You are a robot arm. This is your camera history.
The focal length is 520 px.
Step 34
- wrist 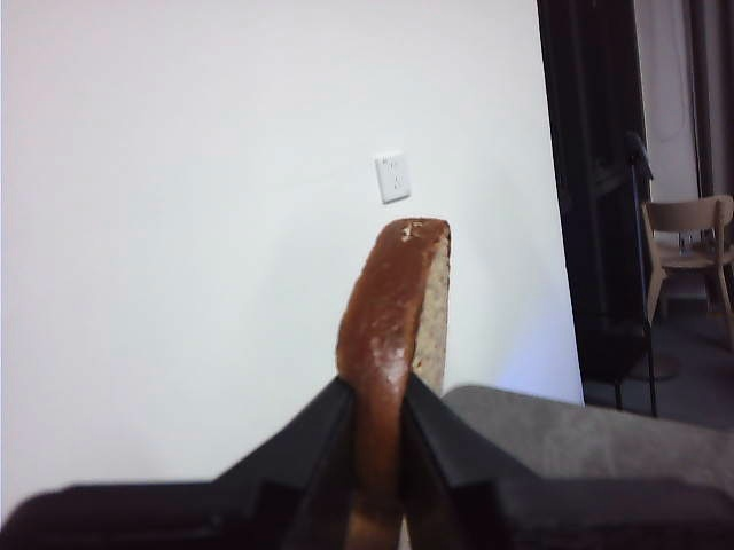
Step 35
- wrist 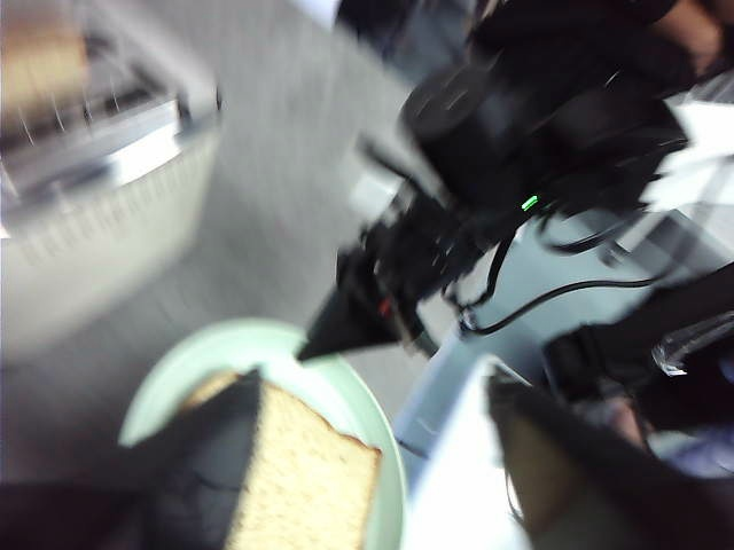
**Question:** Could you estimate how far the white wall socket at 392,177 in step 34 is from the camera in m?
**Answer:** 1.038 m

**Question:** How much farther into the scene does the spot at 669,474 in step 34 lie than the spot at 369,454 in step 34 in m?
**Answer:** 0.704 m

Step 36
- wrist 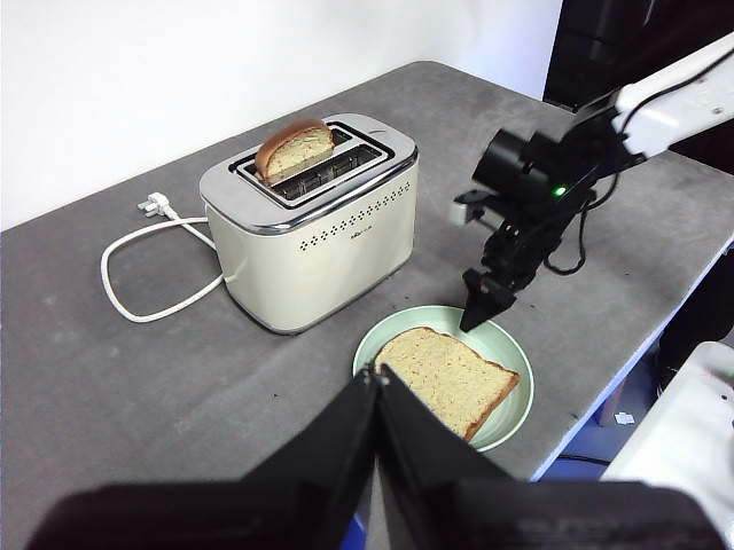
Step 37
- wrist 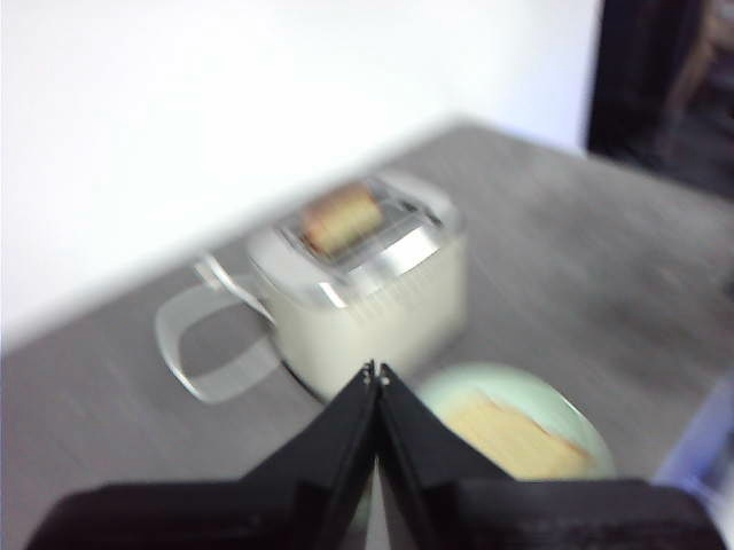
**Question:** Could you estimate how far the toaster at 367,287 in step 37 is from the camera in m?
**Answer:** 0.554 m

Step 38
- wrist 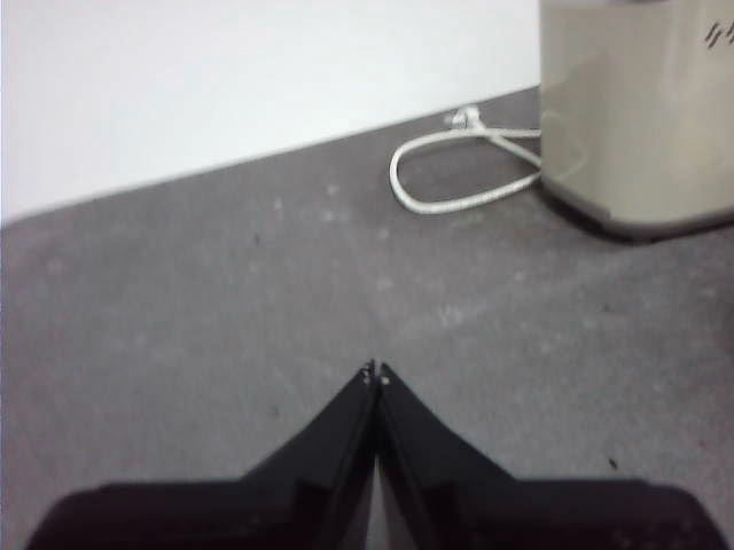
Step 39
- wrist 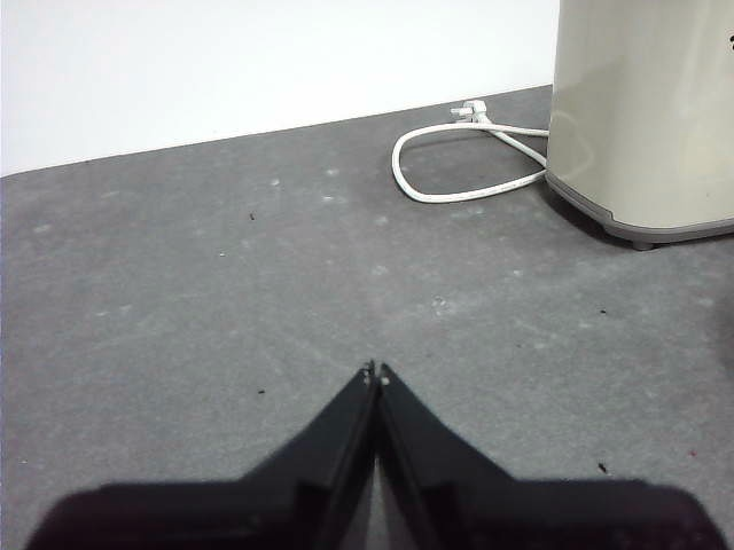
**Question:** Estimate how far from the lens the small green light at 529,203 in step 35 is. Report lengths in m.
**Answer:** 0.284 m

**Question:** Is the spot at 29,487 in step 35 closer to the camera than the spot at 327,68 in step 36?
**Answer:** yes

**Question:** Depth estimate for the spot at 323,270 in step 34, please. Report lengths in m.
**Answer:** 0.925 m

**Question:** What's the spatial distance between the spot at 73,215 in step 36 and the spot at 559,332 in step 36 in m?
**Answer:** 0.745 m

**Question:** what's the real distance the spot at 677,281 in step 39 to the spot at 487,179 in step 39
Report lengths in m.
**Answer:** 0.225 m

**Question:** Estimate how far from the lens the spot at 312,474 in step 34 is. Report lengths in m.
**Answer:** 0.081 m

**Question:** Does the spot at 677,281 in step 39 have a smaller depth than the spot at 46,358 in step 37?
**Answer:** yes

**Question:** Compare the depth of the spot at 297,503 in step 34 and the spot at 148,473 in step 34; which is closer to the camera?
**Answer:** the spot at 297,503 in step 34

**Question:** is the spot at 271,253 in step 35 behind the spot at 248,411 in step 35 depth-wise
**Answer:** yes

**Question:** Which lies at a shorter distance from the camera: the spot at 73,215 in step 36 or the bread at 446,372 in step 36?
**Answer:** the bread at 446,372 in step 36

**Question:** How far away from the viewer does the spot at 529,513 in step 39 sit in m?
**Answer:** 0.052 m

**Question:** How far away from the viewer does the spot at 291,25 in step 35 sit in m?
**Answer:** 0.899 m

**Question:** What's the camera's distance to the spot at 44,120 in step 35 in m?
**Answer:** 0.345 m

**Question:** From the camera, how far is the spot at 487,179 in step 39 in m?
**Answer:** 0.533 m

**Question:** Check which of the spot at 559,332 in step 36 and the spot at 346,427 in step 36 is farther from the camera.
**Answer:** the spot at 559,332 in step 36

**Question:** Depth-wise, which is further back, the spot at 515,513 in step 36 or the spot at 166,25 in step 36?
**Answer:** the spot at 166,25 in step 36

